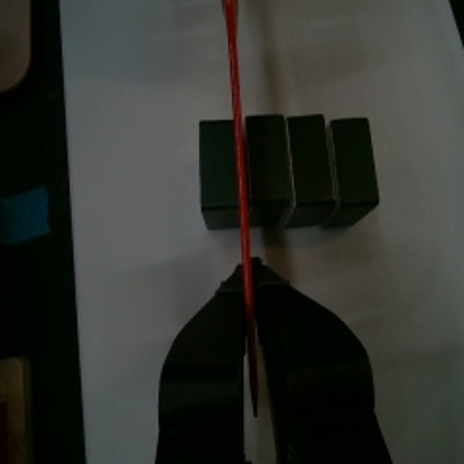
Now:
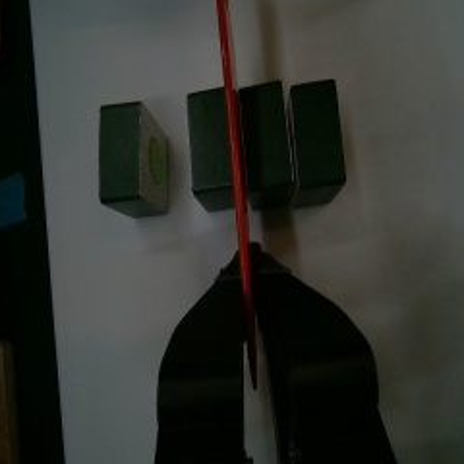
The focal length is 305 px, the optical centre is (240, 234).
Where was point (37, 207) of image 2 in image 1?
[63, 221]
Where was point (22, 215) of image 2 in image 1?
[45, 229]
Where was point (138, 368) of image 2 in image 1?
hidden
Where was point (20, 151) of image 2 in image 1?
[46, 165]
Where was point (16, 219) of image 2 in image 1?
[39, 232]
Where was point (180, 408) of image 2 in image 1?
on the gripper
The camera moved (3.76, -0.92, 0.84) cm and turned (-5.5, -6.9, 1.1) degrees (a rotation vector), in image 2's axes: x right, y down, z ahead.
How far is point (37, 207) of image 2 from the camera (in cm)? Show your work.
Match in image 1: (63, 221)
Lens distortion: small, but non-square pixels can throw off triangulation
Depth by eye ≈ 17.6 cm
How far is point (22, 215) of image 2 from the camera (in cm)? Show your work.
Match in image 1: (45, 229)
Lens distortion: small
Corrected for the turn = (45, 229) rotated by (5.5, 6.9, -1.1) degrees = (92, 204)
Disparity in x = 92 - 22 = 70 px
Pixels from centre = 92 - 240 = -148 px
Depth = (focal length × move right - pixels from centre × move ahead) / disparity = (305 × 3.76 - (-148) × 0.84) / 70 = (1146.8 - (-124.32)) / 70 = 1271.12 / 70 = 18.2 cm
